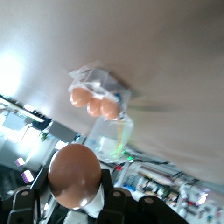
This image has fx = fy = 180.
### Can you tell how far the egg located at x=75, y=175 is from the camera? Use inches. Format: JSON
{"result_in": 5.8}

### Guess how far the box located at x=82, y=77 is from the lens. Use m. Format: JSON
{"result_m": 0.325}

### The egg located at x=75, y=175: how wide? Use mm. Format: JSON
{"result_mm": 47}

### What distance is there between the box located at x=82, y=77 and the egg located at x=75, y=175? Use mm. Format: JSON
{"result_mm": 211}

